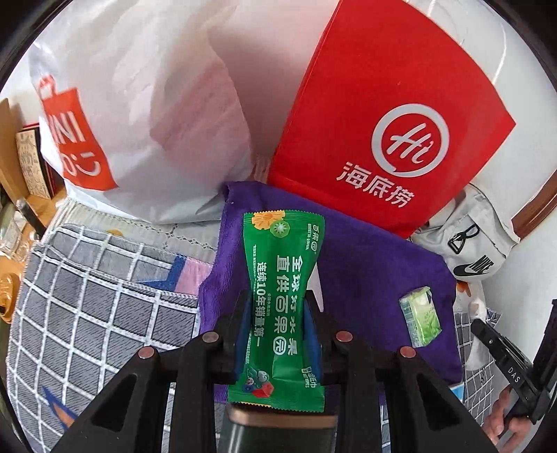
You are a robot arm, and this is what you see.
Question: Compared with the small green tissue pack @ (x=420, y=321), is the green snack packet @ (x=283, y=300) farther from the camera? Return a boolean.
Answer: False

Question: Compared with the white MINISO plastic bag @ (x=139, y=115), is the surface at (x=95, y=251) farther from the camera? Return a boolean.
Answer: True

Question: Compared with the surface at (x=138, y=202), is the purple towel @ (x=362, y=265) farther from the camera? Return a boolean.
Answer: True

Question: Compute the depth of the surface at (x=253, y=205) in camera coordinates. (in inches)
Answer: About 8.2 inches.

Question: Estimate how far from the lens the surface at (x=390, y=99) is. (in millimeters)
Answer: About 127 millimeters.

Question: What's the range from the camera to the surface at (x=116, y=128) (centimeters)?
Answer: About 8.1 centimeters.

